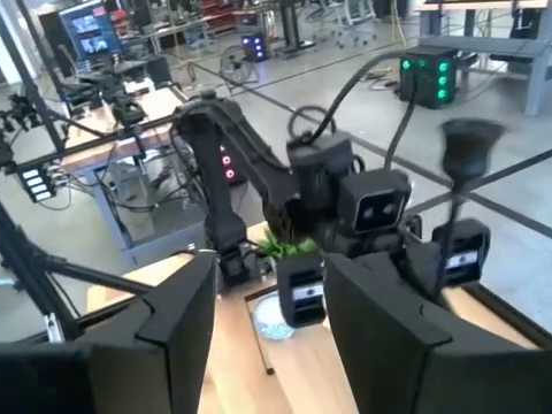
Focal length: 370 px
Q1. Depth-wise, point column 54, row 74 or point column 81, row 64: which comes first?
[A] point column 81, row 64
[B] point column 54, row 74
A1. B

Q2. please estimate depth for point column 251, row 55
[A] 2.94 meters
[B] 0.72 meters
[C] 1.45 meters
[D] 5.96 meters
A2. D

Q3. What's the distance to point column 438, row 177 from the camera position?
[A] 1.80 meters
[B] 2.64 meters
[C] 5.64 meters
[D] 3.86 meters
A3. B

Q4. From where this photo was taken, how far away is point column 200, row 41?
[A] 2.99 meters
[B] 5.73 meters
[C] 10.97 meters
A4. B

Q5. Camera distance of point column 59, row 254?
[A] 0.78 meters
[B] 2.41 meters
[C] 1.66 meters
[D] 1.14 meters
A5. B

